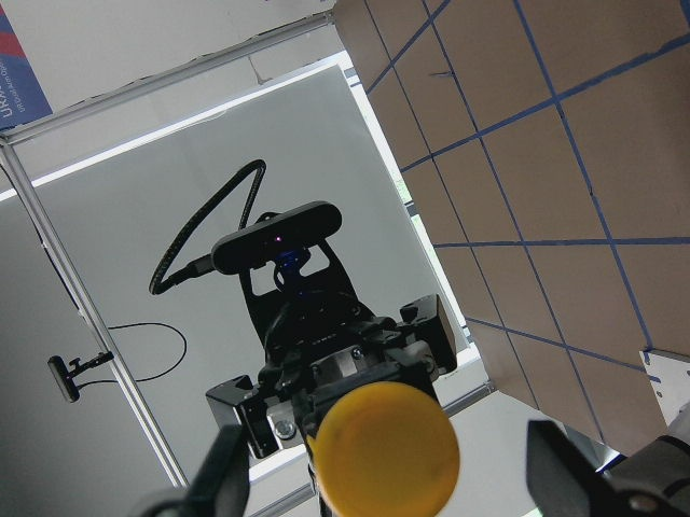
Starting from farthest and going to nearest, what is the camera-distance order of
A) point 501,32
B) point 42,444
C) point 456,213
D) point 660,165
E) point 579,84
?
1. point 42,444
2. point 456,213
3. point 501,32
4. point 579,84
5. point 660,165

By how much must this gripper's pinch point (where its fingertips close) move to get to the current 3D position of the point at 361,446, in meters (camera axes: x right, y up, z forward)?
(-0.008, 0.007, -0.024)

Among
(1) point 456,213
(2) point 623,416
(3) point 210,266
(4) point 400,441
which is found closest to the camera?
(4) point 400,441

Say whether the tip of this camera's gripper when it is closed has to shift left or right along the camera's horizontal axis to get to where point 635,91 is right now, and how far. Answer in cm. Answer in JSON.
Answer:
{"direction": "right", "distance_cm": 34.8}

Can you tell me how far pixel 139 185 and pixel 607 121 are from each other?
2.06m

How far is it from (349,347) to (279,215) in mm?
104

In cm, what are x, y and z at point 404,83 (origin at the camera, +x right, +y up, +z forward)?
(13.5, 41.2, 117.9)

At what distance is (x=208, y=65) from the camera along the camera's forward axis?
135.6 centimetres

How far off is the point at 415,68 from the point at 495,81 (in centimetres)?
27.9

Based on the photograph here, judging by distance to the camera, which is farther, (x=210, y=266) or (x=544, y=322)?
(x=544, y=322)

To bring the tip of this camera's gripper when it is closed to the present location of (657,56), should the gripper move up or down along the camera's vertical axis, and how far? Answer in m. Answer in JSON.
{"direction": "up", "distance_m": 0.292}

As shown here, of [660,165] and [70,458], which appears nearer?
[660,165]

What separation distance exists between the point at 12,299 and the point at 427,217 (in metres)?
1.84

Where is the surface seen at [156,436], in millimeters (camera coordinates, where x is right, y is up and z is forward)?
(-524, -492, 1380)

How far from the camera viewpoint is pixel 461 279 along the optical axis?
4.574ft

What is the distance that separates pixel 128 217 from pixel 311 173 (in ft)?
2.81

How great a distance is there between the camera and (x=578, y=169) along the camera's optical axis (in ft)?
2.57

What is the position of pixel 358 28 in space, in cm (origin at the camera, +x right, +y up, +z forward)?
(2.8, 58.3, 126.9)

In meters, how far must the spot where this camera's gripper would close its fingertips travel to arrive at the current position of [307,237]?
0.17

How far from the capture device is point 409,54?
1100 mm

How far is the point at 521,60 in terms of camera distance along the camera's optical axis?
78.9cm

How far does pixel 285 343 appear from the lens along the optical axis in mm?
298

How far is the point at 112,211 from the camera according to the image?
2.26 metres

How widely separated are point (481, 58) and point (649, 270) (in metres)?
0.45

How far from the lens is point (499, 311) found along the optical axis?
1.27m

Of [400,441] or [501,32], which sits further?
[501,32]

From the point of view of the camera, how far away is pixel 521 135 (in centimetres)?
87.2
